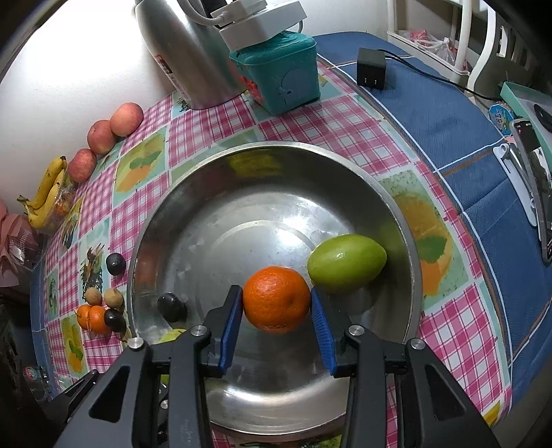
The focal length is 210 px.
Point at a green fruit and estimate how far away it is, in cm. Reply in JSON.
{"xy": [346, 263], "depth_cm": 12.2}
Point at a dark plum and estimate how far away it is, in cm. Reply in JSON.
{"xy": [171, 306], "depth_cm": 15.7}
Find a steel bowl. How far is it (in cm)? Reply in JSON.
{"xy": [137, 261], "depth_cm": 16.6}
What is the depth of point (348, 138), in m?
0.188
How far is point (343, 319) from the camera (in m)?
0.085
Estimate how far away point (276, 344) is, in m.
0.147
